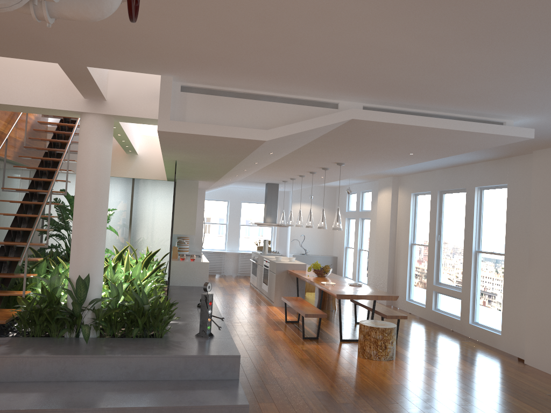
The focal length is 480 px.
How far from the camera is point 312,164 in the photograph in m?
7.34

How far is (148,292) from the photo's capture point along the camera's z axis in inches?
216

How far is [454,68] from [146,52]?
82.7 inches

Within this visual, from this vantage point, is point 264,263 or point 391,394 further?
point 264,263

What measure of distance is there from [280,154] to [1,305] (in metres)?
3.57

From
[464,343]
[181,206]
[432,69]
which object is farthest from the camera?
[181,206]

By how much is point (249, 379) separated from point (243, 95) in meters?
2.79

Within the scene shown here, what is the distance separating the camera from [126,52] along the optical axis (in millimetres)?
3289

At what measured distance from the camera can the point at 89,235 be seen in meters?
4.71

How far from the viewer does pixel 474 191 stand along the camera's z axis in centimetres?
747

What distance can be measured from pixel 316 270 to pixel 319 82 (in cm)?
492

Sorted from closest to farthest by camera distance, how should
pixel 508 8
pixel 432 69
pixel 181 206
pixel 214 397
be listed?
pixel 508 8, pixel 432 69, pixel 214 397, pixel 181 206

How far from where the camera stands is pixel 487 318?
710 cm

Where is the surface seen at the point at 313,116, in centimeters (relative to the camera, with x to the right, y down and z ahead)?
(34, -79, 416)

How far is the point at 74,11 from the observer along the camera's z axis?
1478mm

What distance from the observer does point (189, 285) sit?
852cm

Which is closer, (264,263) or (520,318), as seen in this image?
(520,318)

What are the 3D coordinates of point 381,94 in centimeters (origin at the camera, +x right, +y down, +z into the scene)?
(88, -93, 396)

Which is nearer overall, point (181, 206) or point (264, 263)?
point (181, 206)

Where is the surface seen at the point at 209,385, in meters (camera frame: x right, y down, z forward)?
(-0.58, 1.56, 4.15)

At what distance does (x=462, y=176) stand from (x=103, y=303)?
5.80 metres

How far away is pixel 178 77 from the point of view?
3.79 m

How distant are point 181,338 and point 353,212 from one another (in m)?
8.31
